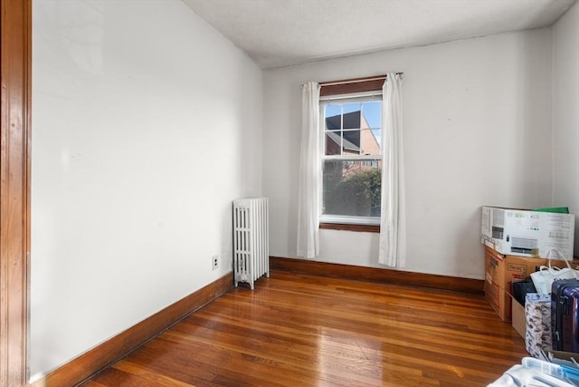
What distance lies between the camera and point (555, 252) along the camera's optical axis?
2.10 meters

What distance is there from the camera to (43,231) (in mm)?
1364

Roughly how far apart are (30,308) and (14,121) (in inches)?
34.5

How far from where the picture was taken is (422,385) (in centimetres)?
149

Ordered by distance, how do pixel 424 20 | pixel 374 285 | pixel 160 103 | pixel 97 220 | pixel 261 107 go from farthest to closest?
pixel 261 107 > pixel 374 285 > pixel 424 20 > pixel 160 103 > pixel 97 220

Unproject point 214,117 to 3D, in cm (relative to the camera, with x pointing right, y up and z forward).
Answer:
(-73, 74, 265)

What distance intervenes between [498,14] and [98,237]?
3519 mm

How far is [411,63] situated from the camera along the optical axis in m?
2.94

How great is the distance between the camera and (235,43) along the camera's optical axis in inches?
115

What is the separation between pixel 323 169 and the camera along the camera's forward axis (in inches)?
134

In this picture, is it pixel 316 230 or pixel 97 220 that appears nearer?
pixel 97 220

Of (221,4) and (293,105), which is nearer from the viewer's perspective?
(221,4)

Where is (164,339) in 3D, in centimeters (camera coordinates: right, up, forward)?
(-89, -104, 195)

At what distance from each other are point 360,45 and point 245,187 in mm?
1990

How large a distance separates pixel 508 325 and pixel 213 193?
8.91 feet

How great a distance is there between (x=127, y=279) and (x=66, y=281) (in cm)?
37

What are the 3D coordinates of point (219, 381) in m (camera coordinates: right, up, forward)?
(-0.39, -1.05, 1.53)

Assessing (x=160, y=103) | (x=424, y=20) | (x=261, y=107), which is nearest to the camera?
(x=160, y=103)

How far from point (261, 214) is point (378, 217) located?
4.46 feet

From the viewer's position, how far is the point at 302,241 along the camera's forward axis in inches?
131

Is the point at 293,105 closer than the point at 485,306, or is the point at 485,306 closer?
the point at 485,306

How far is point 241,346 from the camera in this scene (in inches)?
72.9

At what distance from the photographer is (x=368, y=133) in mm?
3191
